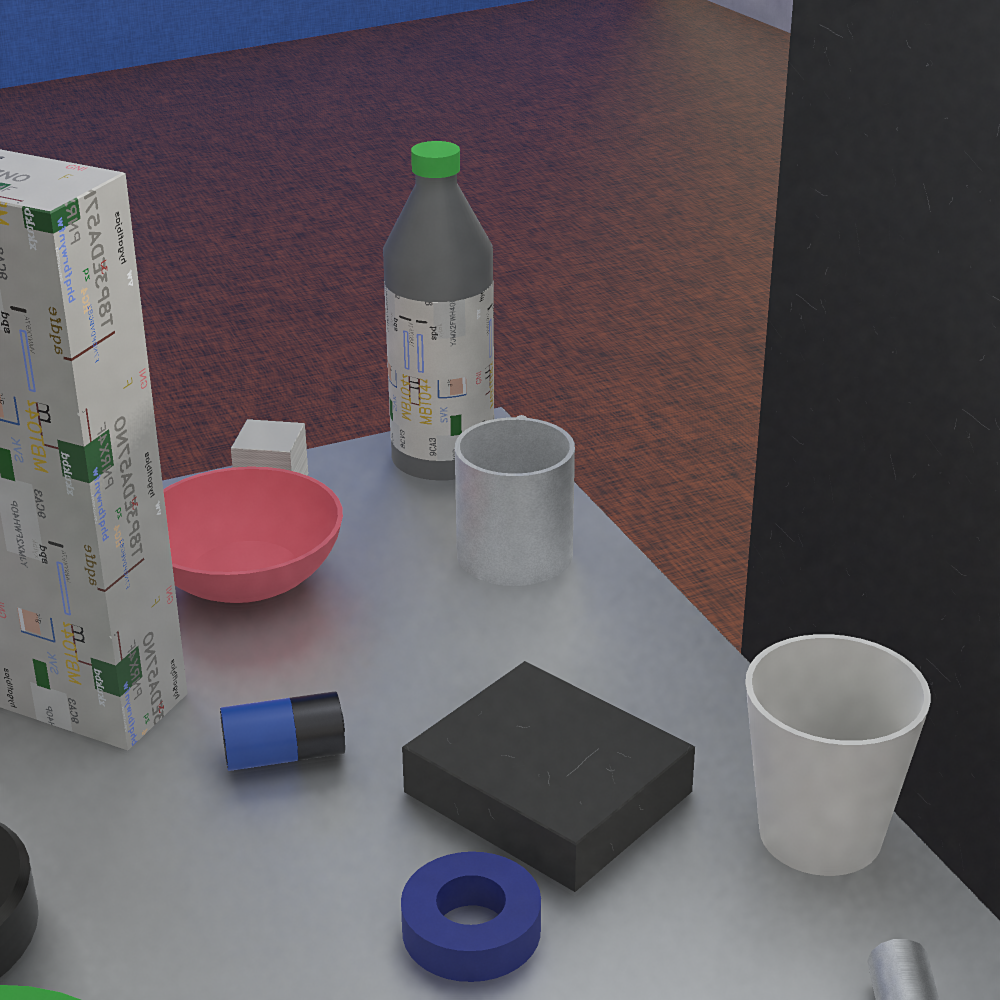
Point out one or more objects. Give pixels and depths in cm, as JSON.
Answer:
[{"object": "battery", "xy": [282, 730], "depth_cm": 90.5}, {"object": "mug", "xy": [514, 507], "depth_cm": 103.8}]

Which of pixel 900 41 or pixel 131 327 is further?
pixel 900 41

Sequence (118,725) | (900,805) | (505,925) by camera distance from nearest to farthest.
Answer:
(505,925) → (118,725) → (900,805)

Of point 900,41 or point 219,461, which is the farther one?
point 219,461

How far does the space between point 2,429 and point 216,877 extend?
240 millimetres

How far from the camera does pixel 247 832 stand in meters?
0.88

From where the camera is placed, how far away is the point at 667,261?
299.8cm

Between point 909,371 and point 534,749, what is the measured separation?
1.476ft

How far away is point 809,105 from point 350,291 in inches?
68.28

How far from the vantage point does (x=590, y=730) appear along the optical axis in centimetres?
89.8

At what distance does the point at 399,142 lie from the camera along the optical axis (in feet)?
11.52

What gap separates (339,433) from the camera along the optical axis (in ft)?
8.16

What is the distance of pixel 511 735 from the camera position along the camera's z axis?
894mm

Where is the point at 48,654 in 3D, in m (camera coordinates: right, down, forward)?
(-0.236, 0.081, 0.925)

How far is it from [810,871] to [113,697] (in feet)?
1.19

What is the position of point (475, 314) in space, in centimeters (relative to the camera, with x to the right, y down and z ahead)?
(-1.6, -11.8, 112.2)

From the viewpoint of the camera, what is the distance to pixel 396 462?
1.19m

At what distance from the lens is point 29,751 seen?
93.4 cm
